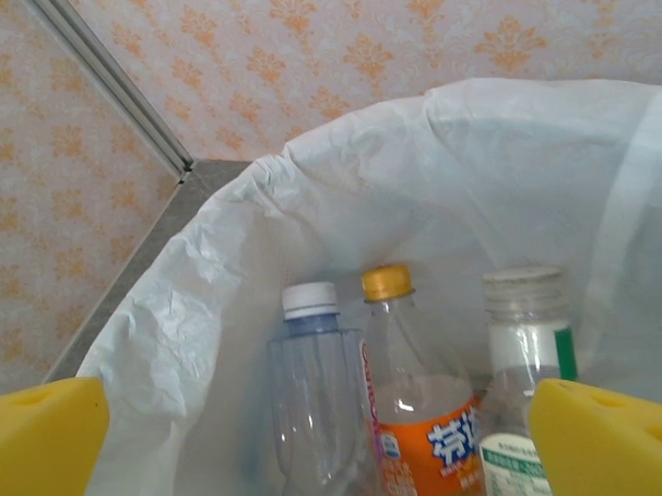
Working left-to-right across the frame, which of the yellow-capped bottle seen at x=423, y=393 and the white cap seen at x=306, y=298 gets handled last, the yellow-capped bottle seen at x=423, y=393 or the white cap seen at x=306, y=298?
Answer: the yellow-capped bottle
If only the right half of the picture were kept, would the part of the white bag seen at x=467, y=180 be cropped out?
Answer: no
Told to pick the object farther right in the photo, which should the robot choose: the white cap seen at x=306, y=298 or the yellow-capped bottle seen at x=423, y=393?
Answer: the yellow-capped bottle
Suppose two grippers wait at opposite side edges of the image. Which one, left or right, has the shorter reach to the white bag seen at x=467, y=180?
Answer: right
